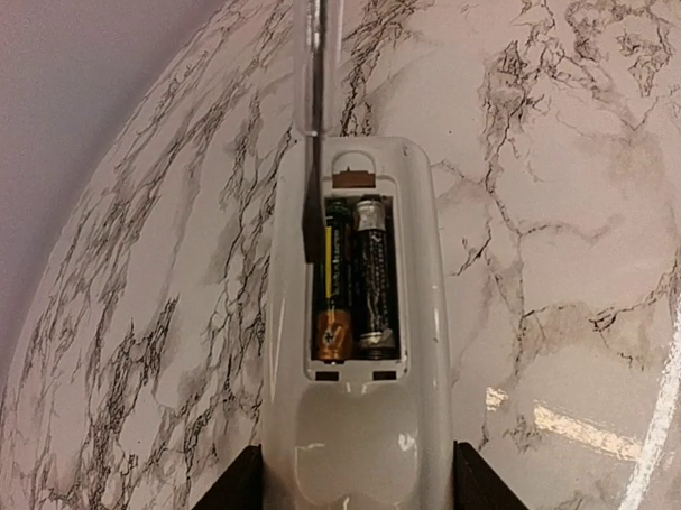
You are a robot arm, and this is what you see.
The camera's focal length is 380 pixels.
how far away is the surface at 215,308 from the camera in this shot
In centimetres, please.
around 23.6 centimeters

how far away is the surface at 653,333 from the camera in this shot
In centimetres, please.
around 12.4 centimeters

how far away is the surface at 574,343 from the camera in this shot
In centimetres, please.
around 14.0 centimeters

how far away is the surface at 284,491 from the camera in this shot
In centimetres, please.
around 7.6 centimeters

how far away is the surface at 417,43 from the camera in this shot
In centimetres, please.
around 26.4 centimeters

how far away is the surface at 480,462 from the camera in this shot
In centimetres, please.
around 7.6 centimeters

Work out how far the surface at 361,293 is from the surface at 417,43. In centimetres, please.
around 25.1 centimeters

